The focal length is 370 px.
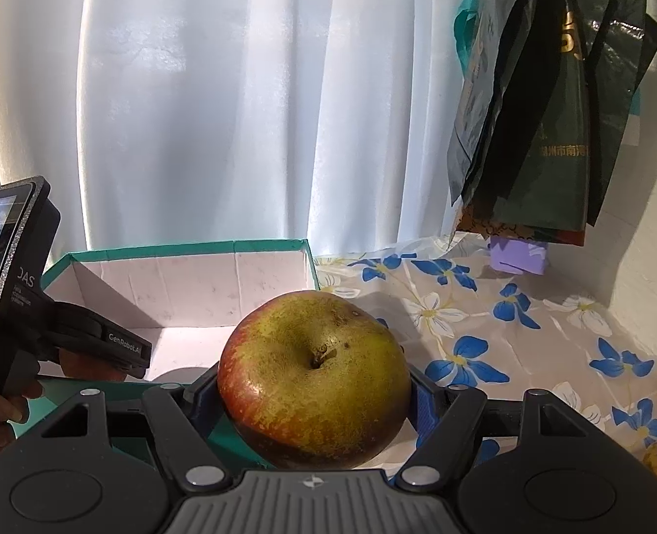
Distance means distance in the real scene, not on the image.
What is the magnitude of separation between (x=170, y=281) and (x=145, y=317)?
0.063 meters

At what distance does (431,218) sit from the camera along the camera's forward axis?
23.95 inches

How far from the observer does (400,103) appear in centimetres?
48.8

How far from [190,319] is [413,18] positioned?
505mm

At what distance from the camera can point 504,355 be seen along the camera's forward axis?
0.376 meters

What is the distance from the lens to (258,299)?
1.329 ft

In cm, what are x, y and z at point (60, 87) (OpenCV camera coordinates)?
(-34.7, -24.2, 34.3)

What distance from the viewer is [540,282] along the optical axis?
0.523m

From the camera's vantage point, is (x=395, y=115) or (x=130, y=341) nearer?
(x=130, y=341)

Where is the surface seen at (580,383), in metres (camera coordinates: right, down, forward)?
(0.286, 0.127, 0.325)

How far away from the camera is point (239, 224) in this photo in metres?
0.537

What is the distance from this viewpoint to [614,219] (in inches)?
16.61

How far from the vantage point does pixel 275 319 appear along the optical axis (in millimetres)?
112

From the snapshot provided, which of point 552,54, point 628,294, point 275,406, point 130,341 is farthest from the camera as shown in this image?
point 628,294

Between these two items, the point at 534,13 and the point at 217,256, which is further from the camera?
the point at 217,256

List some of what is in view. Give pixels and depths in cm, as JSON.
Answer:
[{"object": "green-red apple", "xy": [315, 382], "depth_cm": 9.7}, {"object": "worktop", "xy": [530, 343], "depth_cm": 39.4}, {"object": "pale curtain", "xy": [191, 98], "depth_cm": 42.4}]

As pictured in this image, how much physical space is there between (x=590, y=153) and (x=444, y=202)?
30.9cm

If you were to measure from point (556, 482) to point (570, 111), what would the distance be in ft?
1.174
